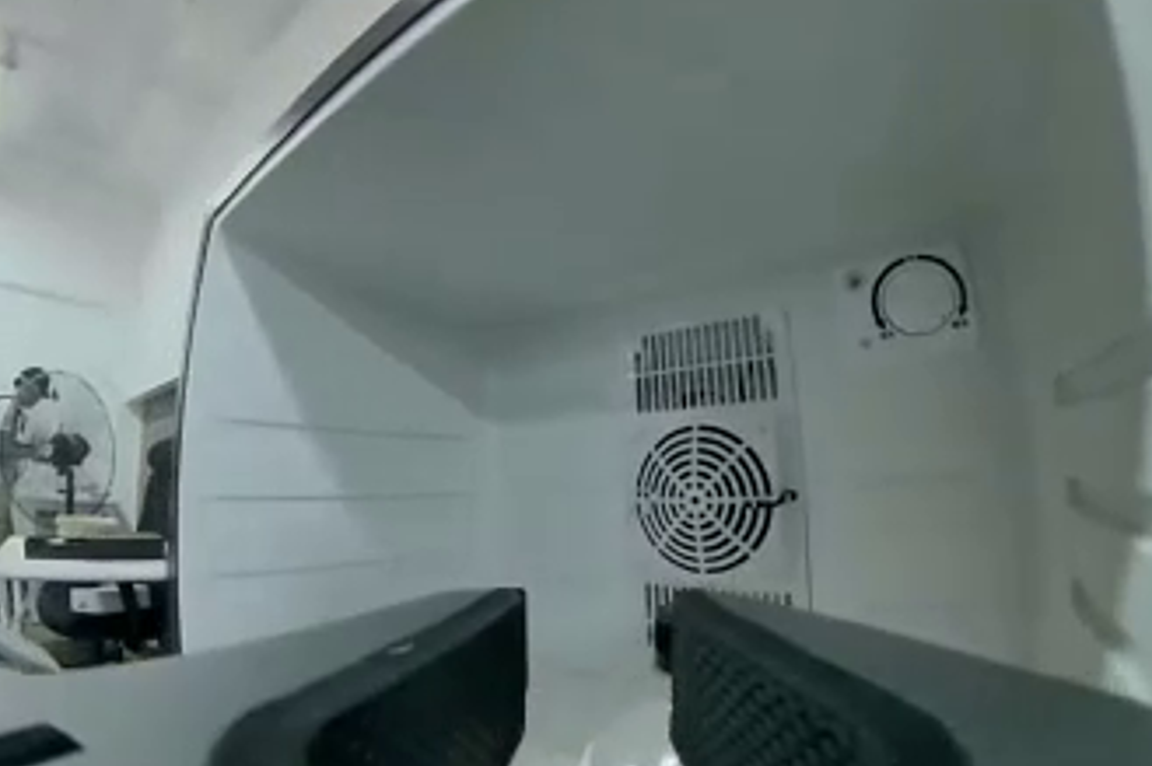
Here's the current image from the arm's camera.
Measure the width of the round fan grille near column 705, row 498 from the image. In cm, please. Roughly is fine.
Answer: roughly 8cm
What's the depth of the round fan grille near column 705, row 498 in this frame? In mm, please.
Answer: roughly 284mm
